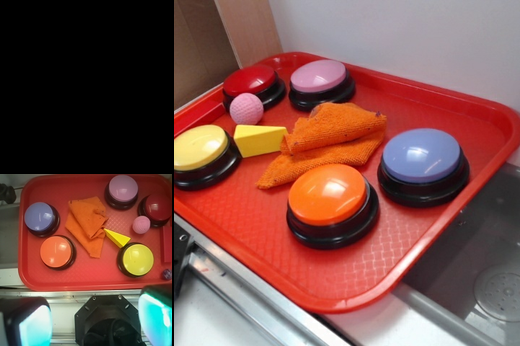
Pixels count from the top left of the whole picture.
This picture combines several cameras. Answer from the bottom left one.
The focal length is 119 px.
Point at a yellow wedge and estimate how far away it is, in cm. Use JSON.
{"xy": [116, 238], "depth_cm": 27.5}
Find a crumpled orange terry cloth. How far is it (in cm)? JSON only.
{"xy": [88, 224], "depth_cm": 27.6}
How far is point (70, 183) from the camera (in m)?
0.302
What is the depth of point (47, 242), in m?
0.269
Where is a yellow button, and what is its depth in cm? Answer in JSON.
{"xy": [136, 258], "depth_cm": 27.1}
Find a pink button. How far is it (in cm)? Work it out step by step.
Position in the image: (123, 188)
Edge pixels: (108, 186), (137, 191)
Apparent size = sqrt((137 - 108)^2 + (191 - 186)^2) = 29 px
Physical size ≈ 6.9 cm
Depth = focal length * physical size / apparent size = 119 * 6.9 / 29 = 28.3 cm
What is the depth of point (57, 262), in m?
0.268
